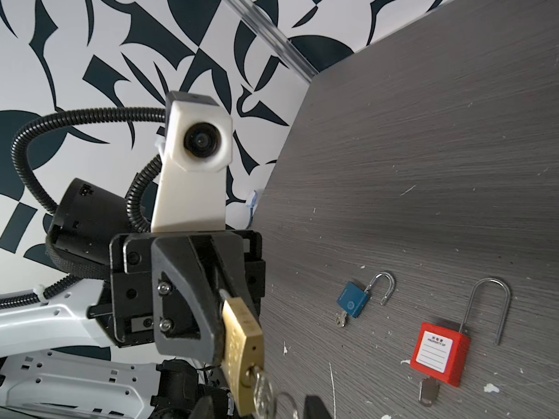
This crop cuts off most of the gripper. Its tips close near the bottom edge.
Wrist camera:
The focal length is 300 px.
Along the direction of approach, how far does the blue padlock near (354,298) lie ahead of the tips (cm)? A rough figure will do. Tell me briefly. Approximately 26 cm.
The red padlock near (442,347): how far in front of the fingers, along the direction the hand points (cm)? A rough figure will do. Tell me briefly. Approximately 15 cm.
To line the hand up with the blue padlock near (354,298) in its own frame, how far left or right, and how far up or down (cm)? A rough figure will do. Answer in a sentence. It's 13 cm to the right and 15 cm down.
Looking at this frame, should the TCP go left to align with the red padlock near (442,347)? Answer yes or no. no
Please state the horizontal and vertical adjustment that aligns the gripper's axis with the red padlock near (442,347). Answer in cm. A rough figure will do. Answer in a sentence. The sideways and vertical offset from the gripper's axis to the red padlock near (442,347) is 18 cm to the right and 12 cm down.
